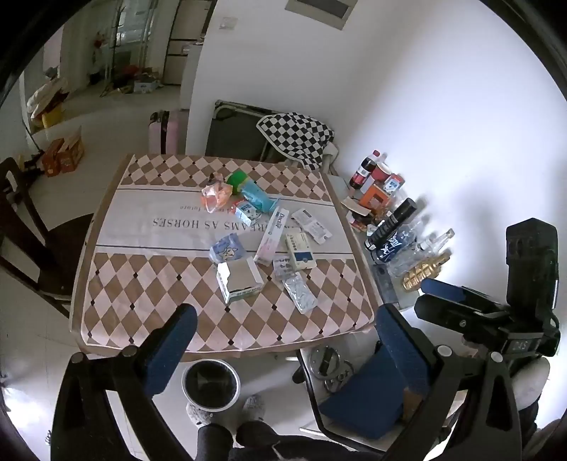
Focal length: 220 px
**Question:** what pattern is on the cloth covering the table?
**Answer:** it has a brown and white diamond pattern.

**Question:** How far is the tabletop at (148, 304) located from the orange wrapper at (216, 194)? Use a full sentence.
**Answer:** The actual distance between the tabletop at (148, 304) and the orange wrapper at (216, 194) is close to 41.4 cm.

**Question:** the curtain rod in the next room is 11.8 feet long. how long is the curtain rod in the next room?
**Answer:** 11.8 feet

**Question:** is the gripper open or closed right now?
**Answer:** it's open

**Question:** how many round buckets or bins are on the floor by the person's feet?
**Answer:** there is one.

